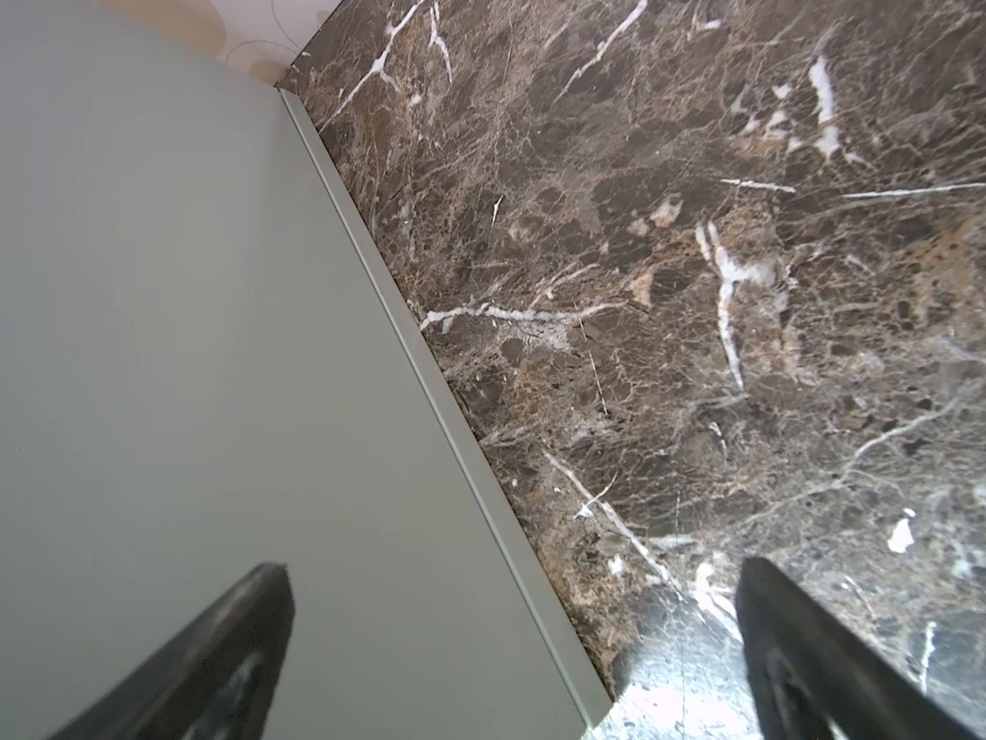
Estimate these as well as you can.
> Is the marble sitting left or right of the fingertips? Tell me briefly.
I'm going with right.
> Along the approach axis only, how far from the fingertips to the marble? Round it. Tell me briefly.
Estimated 14 cm.
